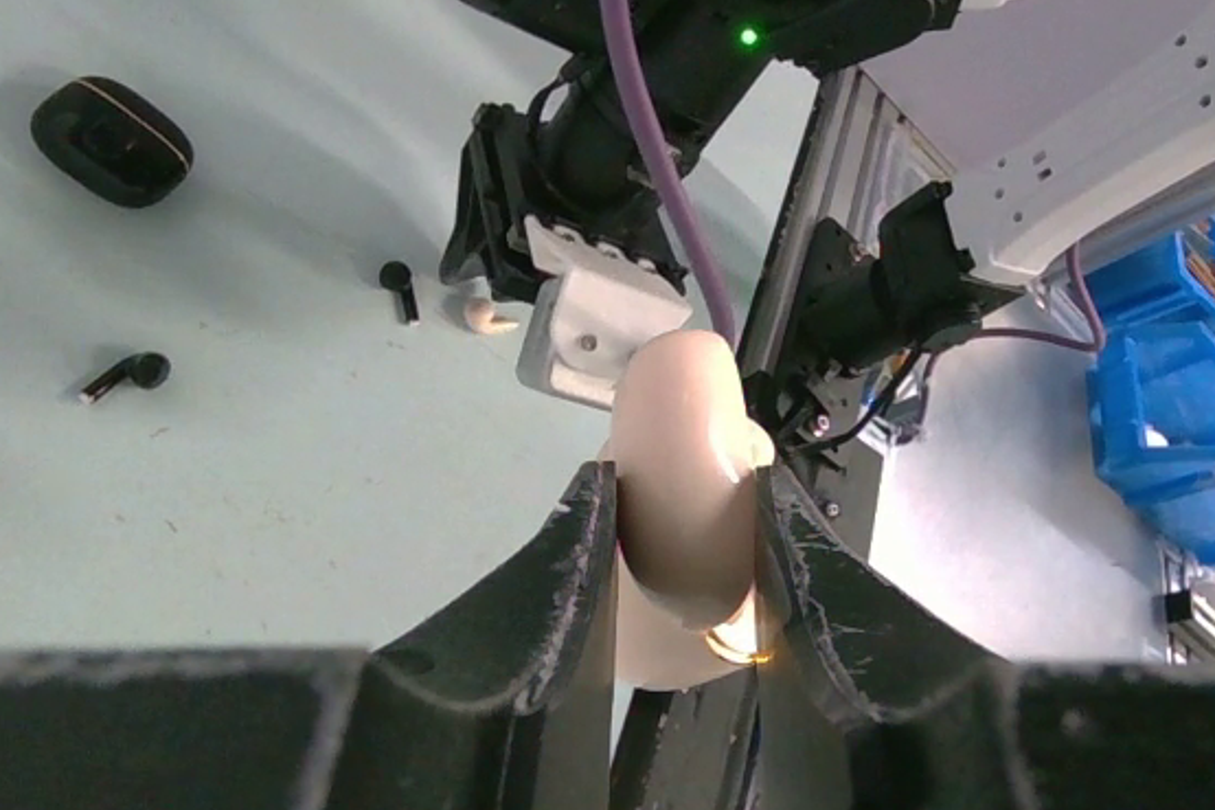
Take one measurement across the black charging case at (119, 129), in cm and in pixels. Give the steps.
True size ~ 4.3 cm
Edge pixels: (81, 183), (143, 97)
Apparent size = sqrt((143 - 81)**2 + (183 - 97)**2) = 106 px
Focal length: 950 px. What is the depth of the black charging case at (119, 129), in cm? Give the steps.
Distance = focal length * true size / apparent size = 950 * 4.3 / 106 = 38.5 cm
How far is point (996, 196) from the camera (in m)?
0.53
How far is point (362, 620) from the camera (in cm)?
39.1
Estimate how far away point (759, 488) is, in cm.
13.4
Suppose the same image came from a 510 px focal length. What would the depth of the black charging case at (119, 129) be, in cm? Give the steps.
Distance = focal length * true size / apparent size = 510 * 4.3 / 106 = 20.7 cm
